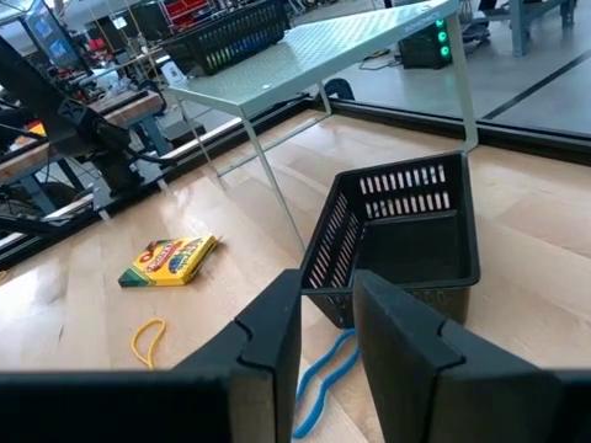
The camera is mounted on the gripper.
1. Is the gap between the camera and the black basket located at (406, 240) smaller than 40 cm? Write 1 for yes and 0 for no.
1
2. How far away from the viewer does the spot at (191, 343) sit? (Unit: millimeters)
Around 335 mm
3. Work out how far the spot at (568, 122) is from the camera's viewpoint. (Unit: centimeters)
Around 200 cm
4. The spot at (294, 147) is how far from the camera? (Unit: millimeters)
Around 628 mm
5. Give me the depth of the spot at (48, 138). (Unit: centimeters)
Around 60 cm
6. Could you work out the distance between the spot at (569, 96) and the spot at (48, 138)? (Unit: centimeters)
Around 255 cm
